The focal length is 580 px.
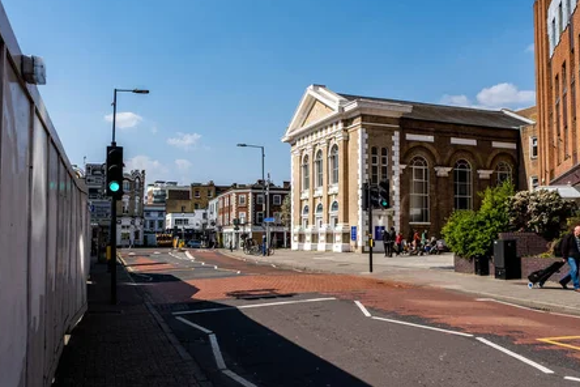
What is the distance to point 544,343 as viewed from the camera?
8497 mm

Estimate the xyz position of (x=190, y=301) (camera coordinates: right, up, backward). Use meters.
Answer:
(-2.54, -2.76, -14.80)

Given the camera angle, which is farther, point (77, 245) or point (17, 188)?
point (77, 245)

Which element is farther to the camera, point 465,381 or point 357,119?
point 357,119

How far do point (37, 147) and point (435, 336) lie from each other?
22.2ft

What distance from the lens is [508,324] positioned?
1023 centimetres

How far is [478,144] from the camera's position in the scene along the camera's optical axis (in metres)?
52.5

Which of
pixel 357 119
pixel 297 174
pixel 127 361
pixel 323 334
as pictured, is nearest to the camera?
pixel 127 361

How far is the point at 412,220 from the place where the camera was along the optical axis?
161ft

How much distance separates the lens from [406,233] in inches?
1890

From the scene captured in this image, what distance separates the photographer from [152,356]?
806 cm

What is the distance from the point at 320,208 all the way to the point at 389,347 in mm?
44542

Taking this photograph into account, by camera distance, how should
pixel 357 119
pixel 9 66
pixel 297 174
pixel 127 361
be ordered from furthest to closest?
pixel 297 174
pixel 357 119
pixel 127 361
pixel 9 66

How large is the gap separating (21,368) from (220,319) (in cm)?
777

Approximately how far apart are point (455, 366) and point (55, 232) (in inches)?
195

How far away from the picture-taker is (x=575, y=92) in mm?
28337

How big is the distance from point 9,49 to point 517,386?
226 inches

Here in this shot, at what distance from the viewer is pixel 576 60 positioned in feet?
91.2

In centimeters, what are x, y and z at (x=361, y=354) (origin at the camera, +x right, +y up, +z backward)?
(99, -224, -792)

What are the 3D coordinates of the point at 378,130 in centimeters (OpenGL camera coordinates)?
(730, 522, -4762)

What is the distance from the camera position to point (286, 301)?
13883 millimetres

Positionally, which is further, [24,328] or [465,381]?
[465,381]

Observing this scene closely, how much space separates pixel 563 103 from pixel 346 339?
2757cm
